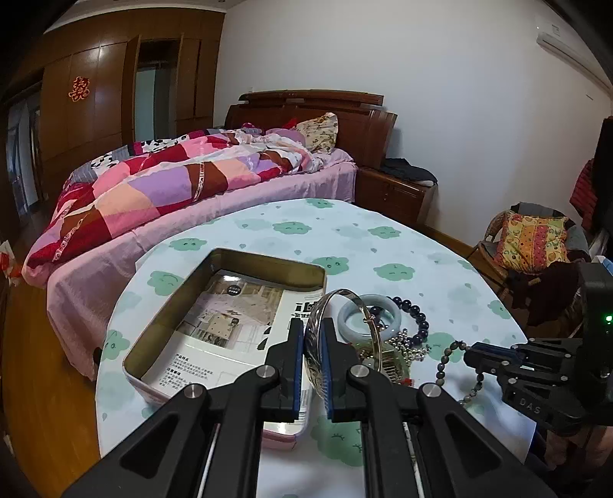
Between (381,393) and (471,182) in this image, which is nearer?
(381,393)

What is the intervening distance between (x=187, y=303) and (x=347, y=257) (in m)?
0.249

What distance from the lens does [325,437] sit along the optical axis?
0.157 metres

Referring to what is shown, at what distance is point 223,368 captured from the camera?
0.647ft

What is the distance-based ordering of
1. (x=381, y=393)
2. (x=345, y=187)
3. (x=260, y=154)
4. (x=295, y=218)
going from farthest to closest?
1. (x=345, y=187)
2. (x=260, y=154)
3. (x=295, y=218)
4. (x=381, y=393)

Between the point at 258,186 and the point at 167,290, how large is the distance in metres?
0.909

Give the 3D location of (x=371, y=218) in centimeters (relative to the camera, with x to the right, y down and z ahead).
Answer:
(13.8, -10.0, 50.1)

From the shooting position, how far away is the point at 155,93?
7.778 ft

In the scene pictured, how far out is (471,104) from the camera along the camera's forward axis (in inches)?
44.46

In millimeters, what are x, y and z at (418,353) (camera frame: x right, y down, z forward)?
(123, 100, 230)

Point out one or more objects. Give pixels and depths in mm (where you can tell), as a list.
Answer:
- open pink tin (172, 326): 214 mm
- silver bangle (337, 307)
- printed leaflet (230, 318): 252 mm

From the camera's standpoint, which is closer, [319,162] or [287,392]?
[287,392]

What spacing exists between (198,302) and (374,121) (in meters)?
1.794

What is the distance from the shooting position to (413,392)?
0.069 m

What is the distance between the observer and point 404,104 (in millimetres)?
1456

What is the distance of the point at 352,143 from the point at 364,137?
0.108 meters

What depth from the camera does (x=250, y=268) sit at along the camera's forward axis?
1.002 feet

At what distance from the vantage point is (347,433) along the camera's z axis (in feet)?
0.528
